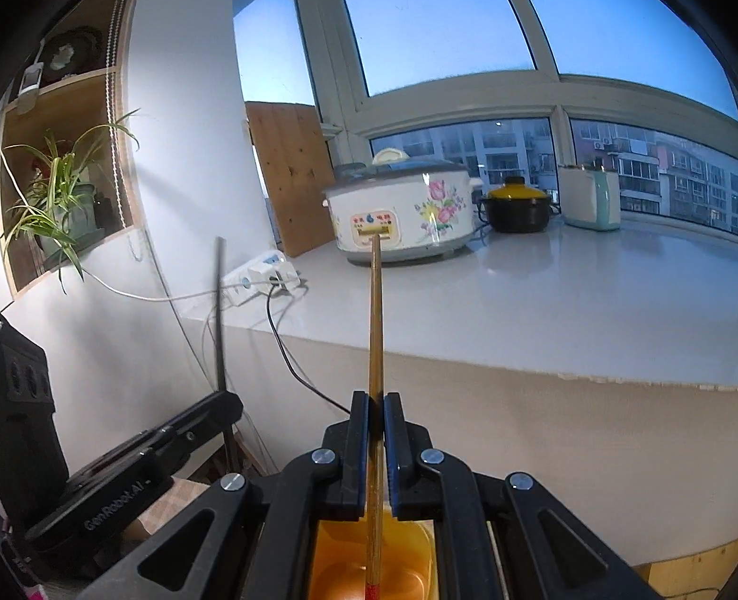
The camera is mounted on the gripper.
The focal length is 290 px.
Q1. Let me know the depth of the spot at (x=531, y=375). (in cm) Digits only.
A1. 18.4

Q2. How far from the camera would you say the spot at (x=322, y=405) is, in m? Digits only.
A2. 0.340

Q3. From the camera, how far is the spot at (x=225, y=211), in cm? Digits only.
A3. 56.7

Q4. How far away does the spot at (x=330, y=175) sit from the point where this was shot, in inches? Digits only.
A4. 32.7

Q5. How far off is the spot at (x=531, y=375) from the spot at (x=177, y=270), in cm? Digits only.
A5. 58.7

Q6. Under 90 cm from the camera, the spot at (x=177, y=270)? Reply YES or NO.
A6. YES

